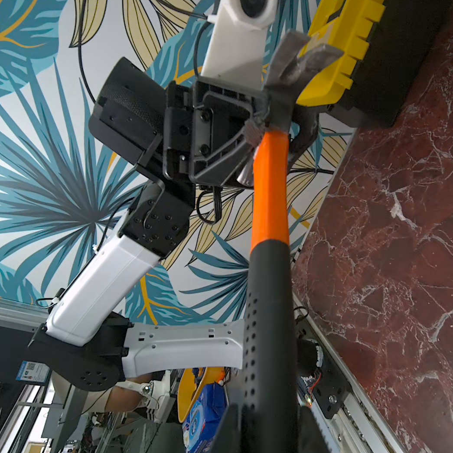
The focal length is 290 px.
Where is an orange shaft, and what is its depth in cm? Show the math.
Pixel: (270, 186)
Opposite edges: (254, 191), (286, 191)
Apparent size = 286 − 254 = 32 px
True size ≈ 1.4 cm
Depth = focal length × true size ÷ apparent size = 290 × 1.4 ÷ 32 = 12.7 cm
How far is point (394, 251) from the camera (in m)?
0.473
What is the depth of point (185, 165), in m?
0.220
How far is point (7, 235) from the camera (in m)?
0.613
